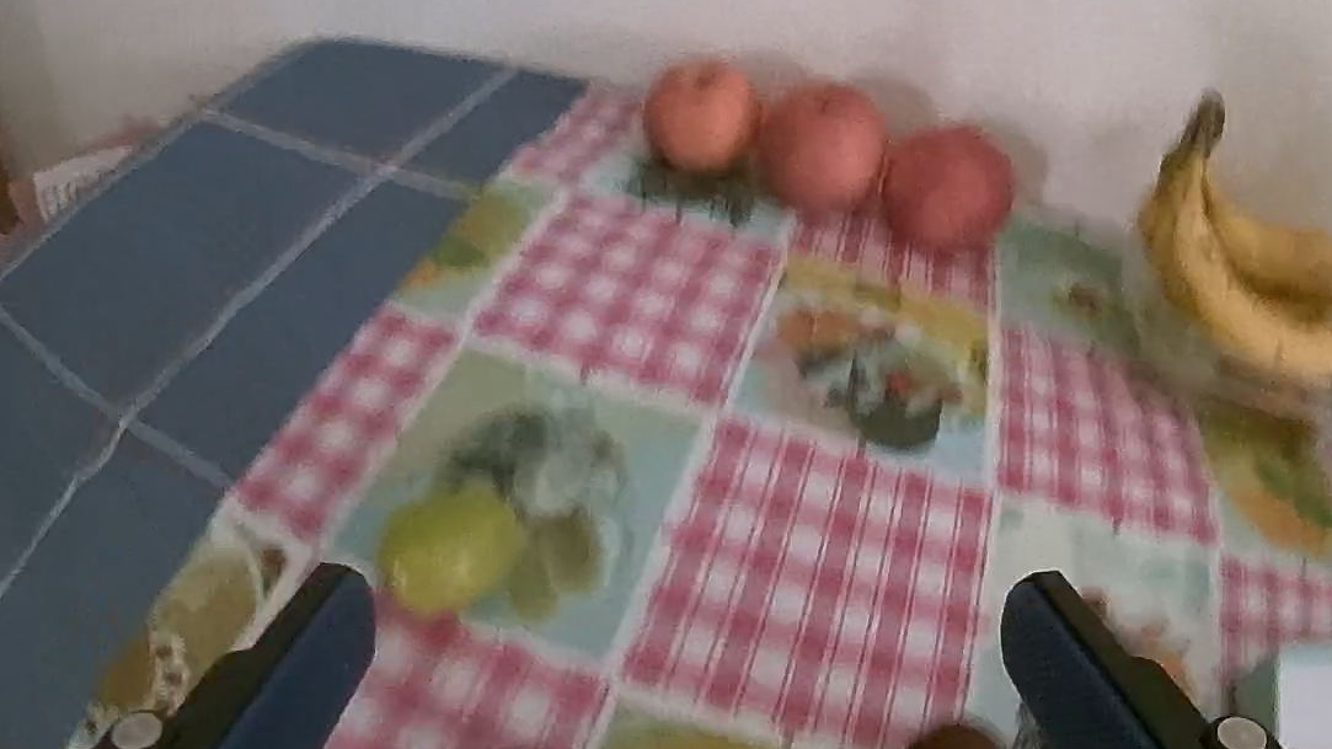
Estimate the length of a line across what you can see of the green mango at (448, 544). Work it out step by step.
Actual span ≈ 3.9 cm
Edges: (425, 495), (476, 601)
Span in pixels = sqrt((476 - 425)^2 + (601 - 495)^2) = 118 px
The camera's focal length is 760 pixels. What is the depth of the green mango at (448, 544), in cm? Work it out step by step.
Distance from the camera = focal length * actual span / span in pixels = 760 * 3.9 / 118 = 25.1 cm
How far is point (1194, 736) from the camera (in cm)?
6.0
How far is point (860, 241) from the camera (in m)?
0.432
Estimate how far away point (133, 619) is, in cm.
21.9
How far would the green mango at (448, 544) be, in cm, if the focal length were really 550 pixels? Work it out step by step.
Distance from the camera = focal length * actual span / span in pixels = 550 * 3.9 / 118 = 18.2 cm
